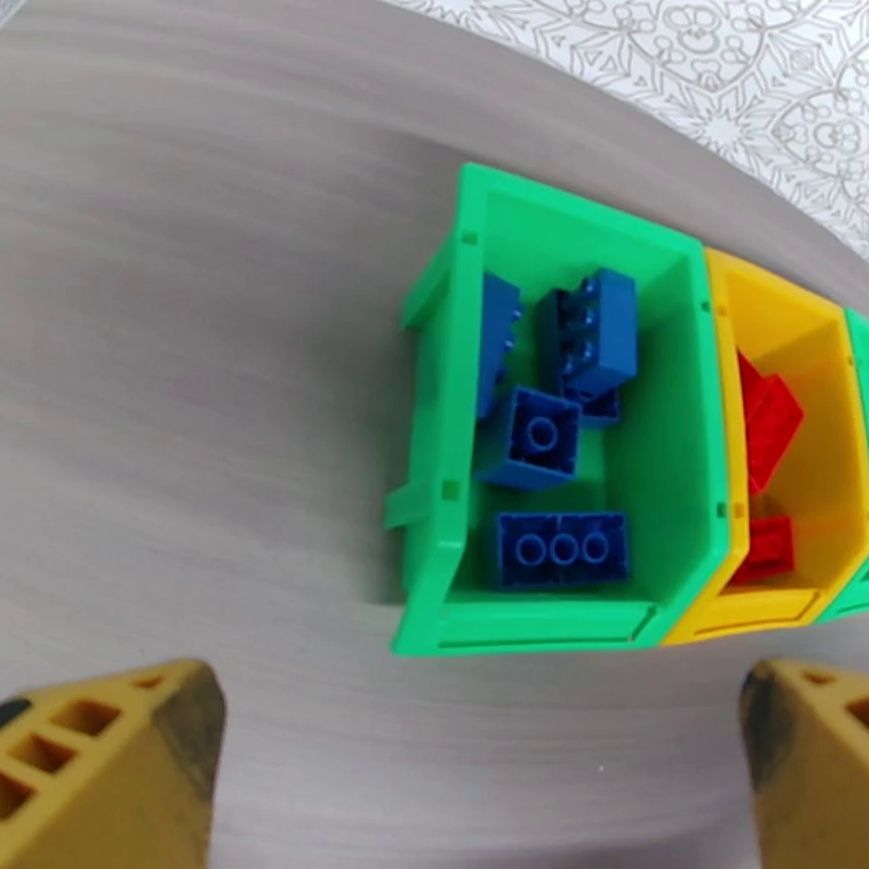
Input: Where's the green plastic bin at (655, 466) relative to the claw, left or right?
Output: Right
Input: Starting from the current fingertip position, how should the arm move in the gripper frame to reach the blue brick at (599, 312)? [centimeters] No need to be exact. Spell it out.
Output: Five centimetres to the right, one centimetre up, eighteen centimetres forward
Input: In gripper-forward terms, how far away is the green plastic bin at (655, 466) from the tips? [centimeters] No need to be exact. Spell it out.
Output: Sixteen centimetres
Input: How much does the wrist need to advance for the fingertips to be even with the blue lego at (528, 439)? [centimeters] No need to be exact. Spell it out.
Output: Fifteen centimetres
